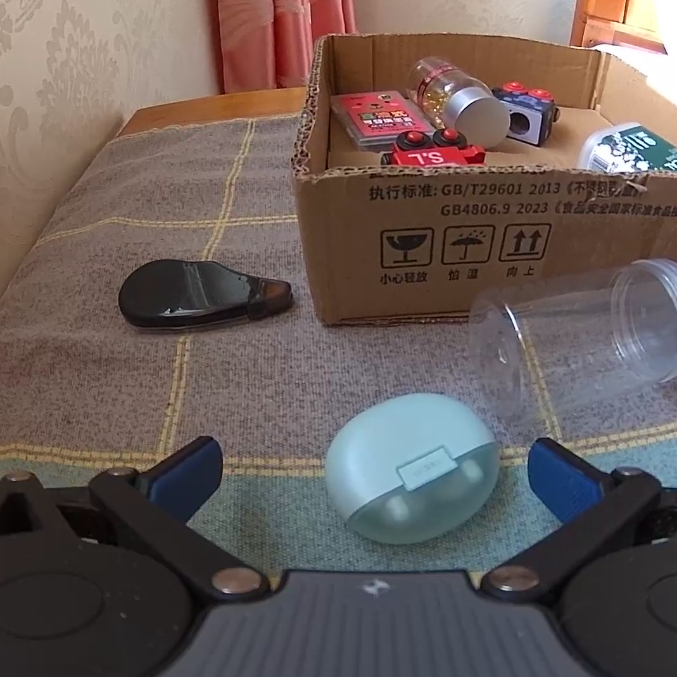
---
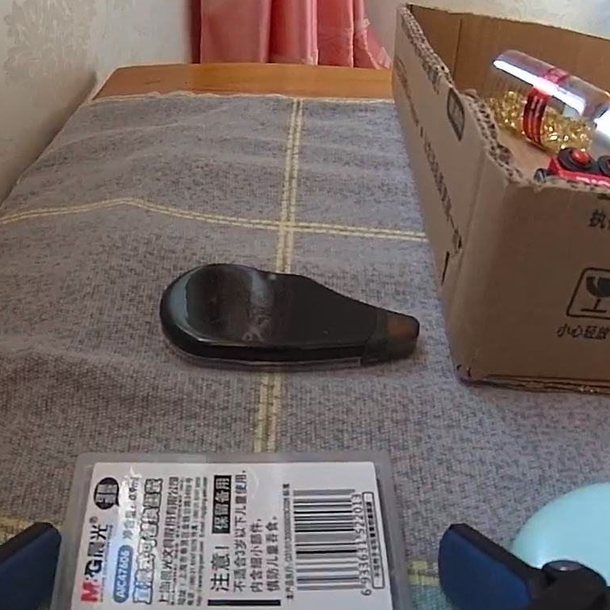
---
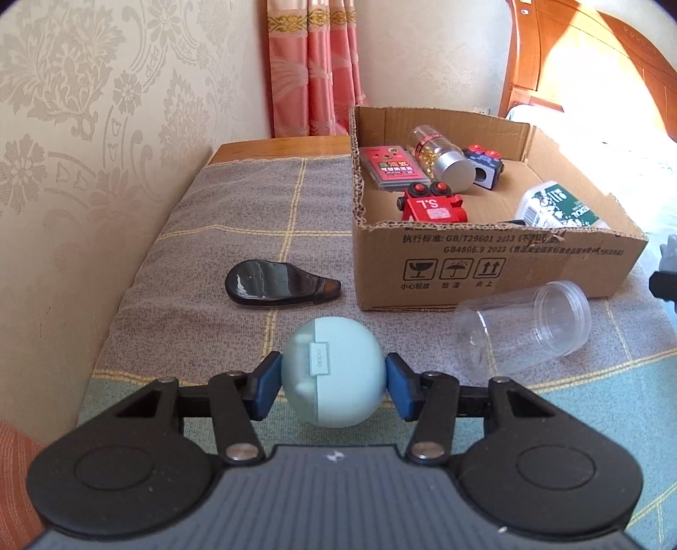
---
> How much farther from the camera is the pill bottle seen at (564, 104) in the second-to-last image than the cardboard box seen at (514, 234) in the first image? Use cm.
7.3 cm.
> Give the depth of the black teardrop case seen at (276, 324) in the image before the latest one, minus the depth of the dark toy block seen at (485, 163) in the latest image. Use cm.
-9.9 cm.
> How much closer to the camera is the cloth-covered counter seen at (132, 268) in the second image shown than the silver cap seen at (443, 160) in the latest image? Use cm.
5.6 cm.
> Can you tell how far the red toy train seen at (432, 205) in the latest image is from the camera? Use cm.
About 23.6 cm.
